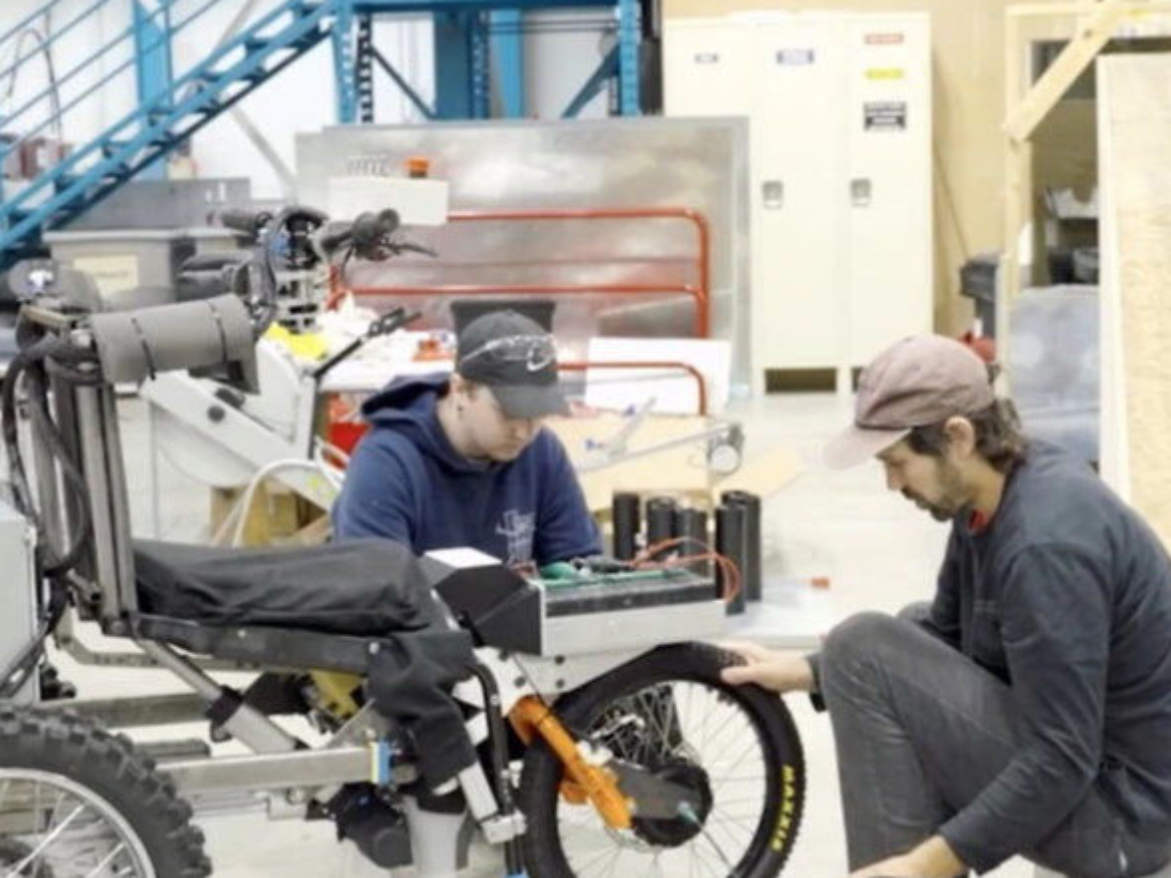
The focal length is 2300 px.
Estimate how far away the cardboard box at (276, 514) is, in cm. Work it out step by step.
Edges: (208, 523), (328, 513)
True size ≈ 36.9 cm
Size in pixels = √((328 - 208)² + (523 - 513)²) = 120 px
Depth = focal length · true size / size in pixels = 2300 · 36.9 / 120 = 707.2 cm
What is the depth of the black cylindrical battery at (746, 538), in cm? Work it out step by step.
Edges: (745, 490), (744, 603)
True size ≈ 31.8 cm
Size in pixels = √((745 - 744)² + (603 - 490)²) = 113 px
Depth = focal length · true size / size in pixels = 2300 · 31.8 / 113 = 647.3 cm
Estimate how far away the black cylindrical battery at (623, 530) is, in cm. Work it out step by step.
Edges: (624, 491), (626, 561)
True size ≈ 19.2 cm
Size in pixels = √((626 - 624)² + (561 - 491)²) = 70 px
Depth = focal length · true size / size in pixels = 2300 · 19.2 / 70 = 630.9 cm
